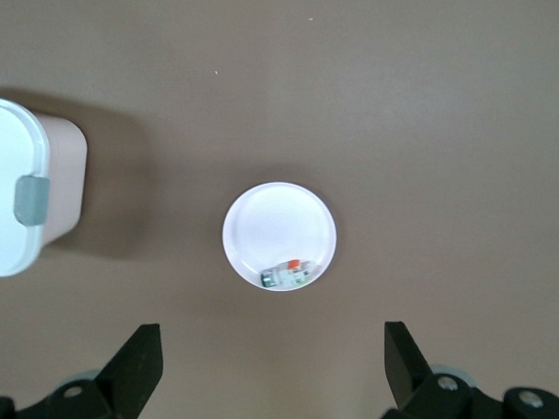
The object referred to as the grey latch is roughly 6.6 cm long.
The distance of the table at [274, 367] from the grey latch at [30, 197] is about 47.3 cm.
